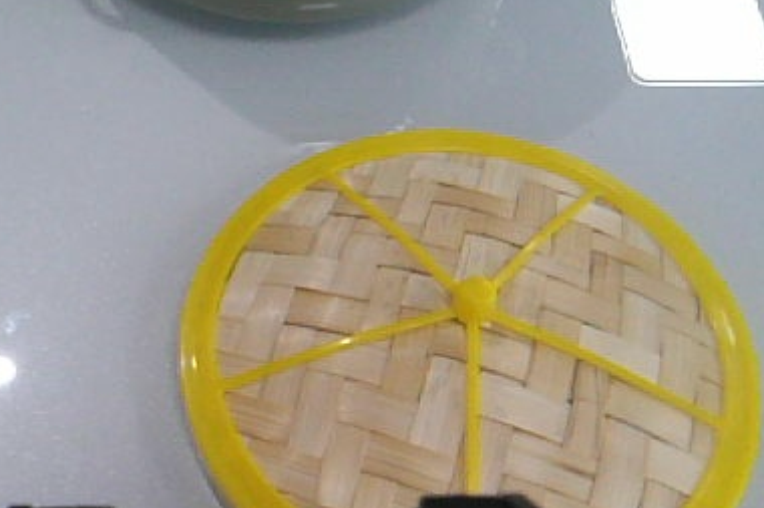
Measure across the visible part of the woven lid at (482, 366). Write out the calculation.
True span: about 21.8 cm
Edge pixels: (187, 400), (746, 337)
Apparent span = sqrt((746 - 187)^2 + (400 - 337)^2) = 563 px
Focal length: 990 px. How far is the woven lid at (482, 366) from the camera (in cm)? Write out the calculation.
Distance = focal length * true span / apparent span = 990 * 21.8 / 563 = 38.3 cm
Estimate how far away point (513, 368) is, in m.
0.359
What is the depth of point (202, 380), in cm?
37.6
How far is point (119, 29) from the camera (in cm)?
51.1
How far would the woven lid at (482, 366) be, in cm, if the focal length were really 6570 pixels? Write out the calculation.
Distance = focal length * true span / apparent span = 6570 * 21.8 / 563 = 254.4 cm
